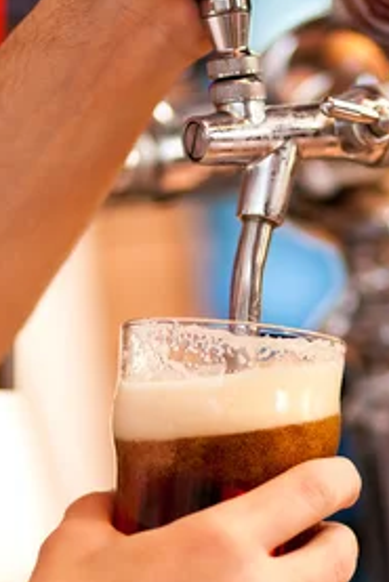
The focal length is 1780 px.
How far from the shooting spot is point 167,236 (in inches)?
108

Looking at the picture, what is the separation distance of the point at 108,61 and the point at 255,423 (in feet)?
0.99

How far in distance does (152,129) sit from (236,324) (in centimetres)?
38

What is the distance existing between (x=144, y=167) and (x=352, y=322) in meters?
0.14

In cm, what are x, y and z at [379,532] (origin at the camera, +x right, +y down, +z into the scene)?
(9, 12, 91)

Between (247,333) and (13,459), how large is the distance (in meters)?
0.63

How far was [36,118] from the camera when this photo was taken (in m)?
0.88

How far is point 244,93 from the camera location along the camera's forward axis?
0.69 meters

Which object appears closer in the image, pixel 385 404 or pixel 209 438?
pixel 209 438

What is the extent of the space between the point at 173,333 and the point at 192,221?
93.3 inches

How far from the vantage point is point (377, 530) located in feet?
2.98

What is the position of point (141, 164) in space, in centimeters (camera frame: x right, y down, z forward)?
(-3, -7, 97)

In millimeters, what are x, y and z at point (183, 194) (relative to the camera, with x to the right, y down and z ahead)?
(-6, -55, 1017)

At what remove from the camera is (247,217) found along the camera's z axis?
25.8 inches

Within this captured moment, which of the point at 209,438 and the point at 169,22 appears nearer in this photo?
the point at 209,438

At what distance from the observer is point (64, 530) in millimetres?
652

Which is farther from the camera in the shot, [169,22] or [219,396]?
[169,22]

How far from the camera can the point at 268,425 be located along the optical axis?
61cm

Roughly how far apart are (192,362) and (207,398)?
0.02 m

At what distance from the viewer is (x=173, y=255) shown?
272 centimetres

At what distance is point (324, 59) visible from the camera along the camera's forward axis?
925 mm
